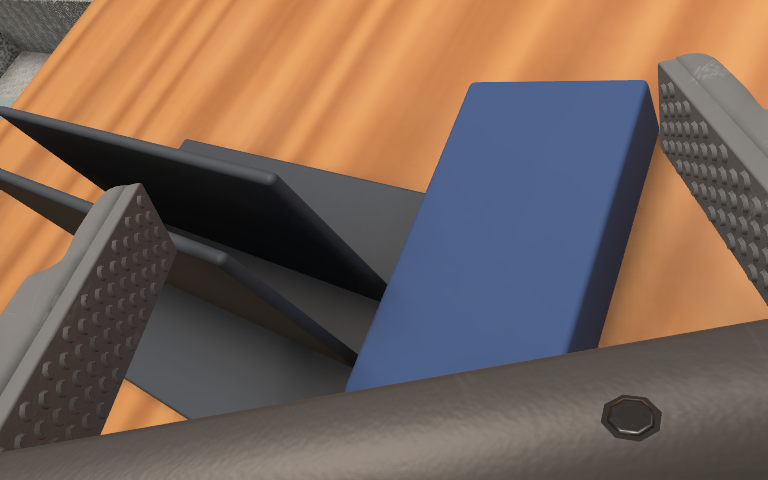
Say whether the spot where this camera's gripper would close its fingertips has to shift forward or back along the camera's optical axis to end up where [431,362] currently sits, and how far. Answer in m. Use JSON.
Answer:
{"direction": "forward", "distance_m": 0.040}

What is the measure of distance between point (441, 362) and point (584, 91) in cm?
9.5

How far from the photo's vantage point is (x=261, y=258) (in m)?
0.272

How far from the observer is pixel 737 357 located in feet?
0.197

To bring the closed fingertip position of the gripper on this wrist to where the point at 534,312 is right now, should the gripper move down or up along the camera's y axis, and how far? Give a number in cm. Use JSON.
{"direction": "down", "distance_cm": 3.6}

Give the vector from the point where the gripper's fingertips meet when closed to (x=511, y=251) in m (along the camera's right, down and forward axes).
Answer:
(0.034, 0.020, 0.046)

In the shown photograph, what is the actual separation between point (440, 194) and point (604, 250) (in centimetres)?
5.5

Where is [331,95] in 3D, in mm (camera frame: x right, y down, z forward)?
(-24, -65, 312)

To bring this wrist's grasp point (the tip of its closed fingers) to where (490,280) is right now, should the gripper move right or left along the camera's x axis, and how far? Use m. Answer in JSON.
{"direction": "right", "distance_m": 0.027}

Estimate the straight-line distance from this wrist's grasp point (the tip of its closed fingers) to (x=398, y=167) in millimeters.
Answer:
119

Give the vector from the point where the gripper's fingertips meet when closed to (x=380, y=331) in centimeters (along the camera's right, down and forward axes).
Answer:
(-0.4, 4.3, 5.3)

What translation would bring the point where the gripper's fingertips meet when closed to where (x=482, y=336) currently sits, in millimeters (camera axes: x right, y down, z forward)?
(24, 43, 37)

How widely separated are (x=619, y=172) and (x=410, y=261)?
66mm

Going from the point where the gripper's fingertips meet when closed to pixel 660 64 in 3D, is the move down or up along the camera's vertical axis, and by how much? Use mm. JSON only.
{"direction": "up", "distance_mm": 18}

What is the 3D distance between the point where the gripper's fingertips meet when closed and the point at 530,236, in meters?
0.062

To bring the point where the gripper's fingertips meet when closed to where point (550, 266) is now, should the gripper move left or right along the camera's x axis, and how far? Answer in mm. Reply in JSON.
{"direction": "right", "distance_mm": 43}

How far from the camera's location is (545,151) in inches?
8.26

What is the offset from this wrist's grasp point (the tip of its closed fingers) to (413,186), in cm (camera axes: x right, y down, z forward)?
(0.9, -0.4, 11.0)

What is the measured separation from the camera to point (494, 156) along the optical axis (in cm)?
21.8

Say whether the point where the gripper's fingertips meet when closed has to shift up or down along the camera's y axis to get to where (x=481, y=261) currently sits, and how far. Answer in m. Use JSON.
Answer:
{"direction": "down", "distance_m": 0.023}
